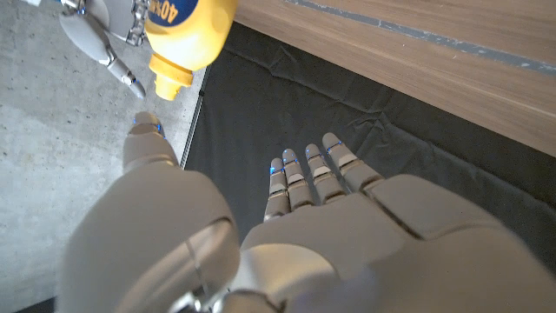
the spot at (342, 95) distance from viewpoint	54.6 centimeters
the spot at (98, 76) observed depth	72.0 centimeters
the spot at (287, 49) z-depth	65.9 centimeters
